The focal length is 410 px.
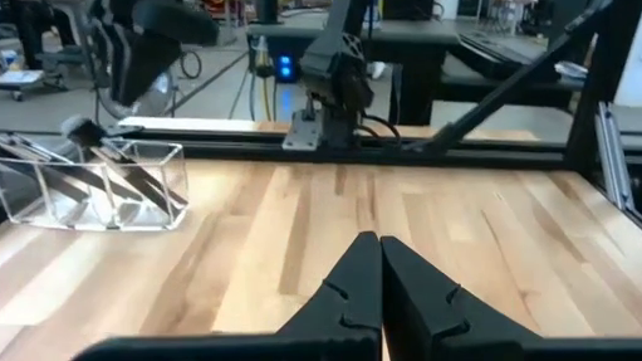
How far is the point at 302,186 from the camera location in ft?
1.771

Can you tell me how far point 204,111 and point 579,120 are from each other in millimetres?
2851

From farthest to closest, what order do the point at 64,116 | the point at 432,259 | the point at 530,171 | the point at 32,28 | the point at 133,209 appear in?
the point at 32,28, the point at 64,116, the point at 530,171, the point at 133,209, the point at 432,259

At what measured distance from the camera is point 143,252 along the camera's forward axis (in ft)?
1.361

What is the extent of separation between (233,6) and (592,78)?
425.4 centimetres

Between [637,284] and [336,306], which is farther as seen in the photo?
[637,284]

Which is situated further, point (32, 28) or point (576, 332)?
point (32, 28)

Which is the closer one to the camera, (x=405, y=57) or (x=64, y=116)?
(x=405, y=57)

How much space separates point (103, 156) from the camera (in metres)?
0.407

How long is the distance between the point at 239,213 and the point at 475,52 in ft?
2.296

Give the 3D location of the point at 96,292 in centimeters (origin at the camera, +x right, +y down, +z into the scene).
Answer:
(-19.5, 9.7, 36.4)

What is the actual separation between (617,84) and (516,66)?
30.0cm

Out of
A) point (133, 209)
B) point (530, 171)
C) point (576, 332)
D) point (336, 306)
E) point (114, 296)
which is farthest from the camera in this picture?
point (530, 171)

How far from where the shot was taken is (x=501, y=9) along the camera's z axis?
3936 millimetres

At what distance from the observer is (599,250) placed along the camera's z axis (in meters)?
0.413

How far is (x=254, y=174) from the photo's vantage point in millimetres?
569

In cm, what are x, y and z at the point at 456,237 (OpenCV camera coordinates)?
(14.9, 6.2, 43.7)

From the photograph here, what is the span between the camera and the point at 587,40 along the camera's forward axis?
1.662 feet

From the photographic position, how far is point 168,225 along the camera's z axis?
454 millimetres

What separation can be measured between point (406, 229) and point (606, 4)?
1.250 feet

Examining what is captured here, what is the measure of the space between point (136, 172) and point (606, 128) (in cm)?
58.9

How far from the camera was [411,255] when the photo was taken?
0.089 metres

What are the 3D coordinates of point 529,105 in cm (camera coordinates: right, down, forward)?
(44.4, -16.1, 83.8)
